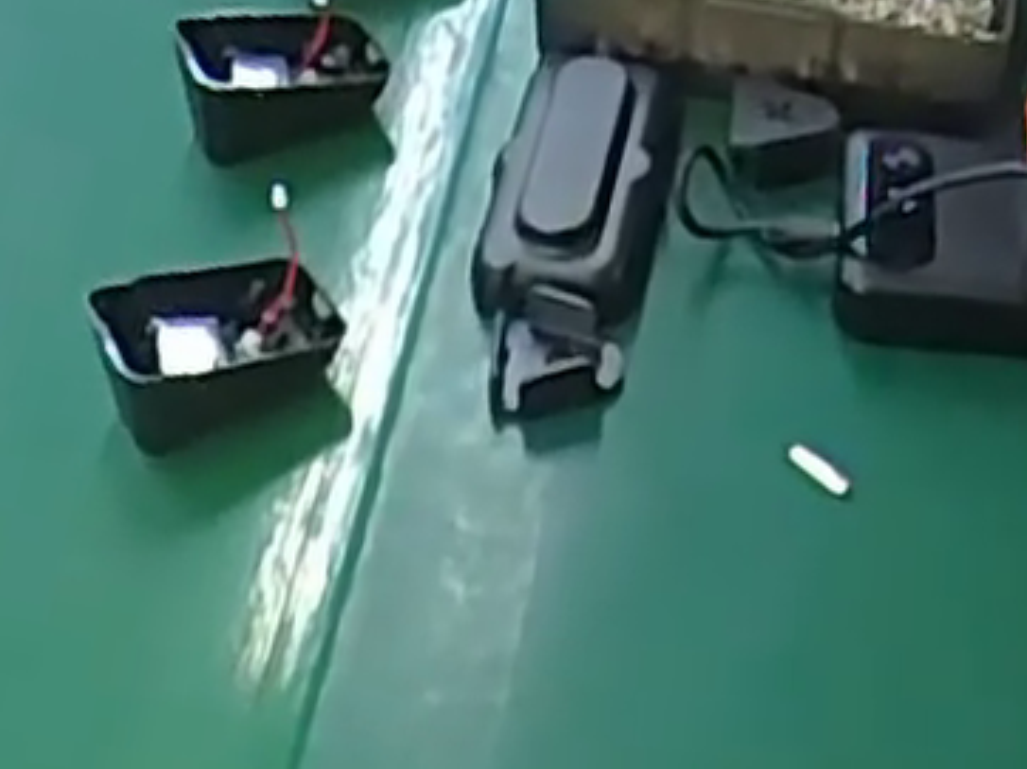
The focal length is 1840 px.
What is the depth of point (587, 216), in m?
0.56
